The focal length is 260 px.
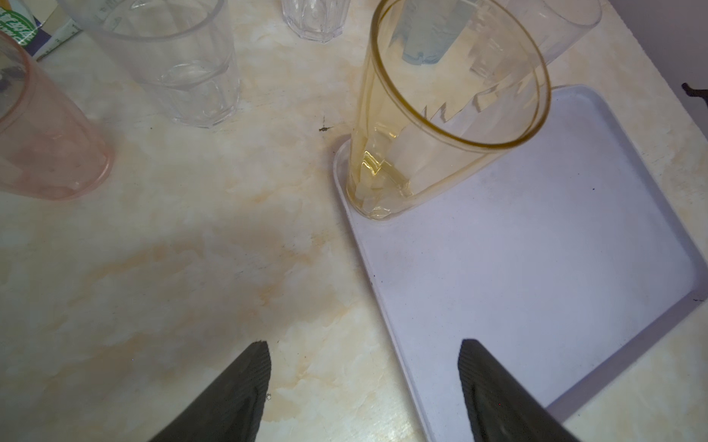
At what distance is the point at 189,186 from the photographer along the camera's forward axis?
20.7 cm

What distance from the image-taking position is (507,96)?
0.125 m

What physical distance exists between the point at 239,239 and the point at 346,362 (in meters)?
0.120

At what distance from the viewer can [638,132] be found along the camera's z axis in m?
0.338

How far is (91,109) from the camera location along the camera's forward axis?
0.680 feet

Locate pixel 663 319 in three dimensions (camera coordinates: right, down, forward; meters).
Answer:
(0.322, 0.096, 0.256)

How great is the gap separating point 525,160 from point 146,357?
0.375 meters

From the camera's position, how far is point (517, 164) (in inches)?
10.82

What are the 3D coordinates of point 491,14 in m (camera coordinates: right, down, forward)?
(0.067, -0.094, 0.118)

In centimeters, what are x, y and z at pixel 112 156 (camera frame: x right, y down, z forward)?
(-18.4, -4.6, 20.0)

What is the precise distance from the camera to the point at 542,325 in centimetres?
23.2

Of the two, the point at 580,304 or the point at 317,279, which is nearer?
the point at 317,279

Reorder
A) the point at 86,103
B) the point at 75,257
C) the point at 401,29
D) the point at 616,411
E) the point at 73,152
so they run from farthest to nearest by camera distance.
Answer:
the point at 616,411
the point at 86,103
the point at 75,257
the point at 73,152
the point at 401,29

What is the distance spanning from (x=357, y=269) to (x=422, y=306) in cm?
6.2

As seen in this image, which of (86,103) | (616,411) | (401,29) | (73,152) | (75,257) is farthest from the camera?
(616,411)

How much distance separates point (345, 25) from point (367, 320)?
293mm

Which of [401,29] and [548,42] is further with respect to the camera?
[548,42]

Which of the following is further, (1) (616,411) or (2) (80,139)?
(1) (616,411)

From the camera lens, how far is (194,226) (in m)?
0.200

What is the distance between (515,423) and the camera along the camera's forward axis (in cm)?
6.3

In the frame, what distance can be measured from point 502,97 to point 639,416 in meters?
0.310

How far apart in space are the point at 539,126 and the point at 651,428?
31.7 centimetres

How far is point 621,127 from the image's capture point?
0.310 m
